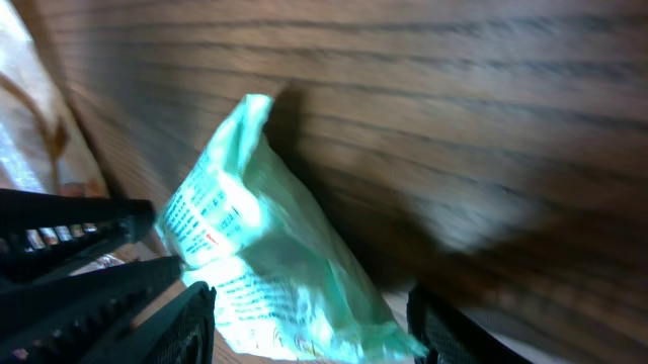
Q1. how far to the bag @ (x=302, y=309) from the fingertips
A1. 0.6 cm

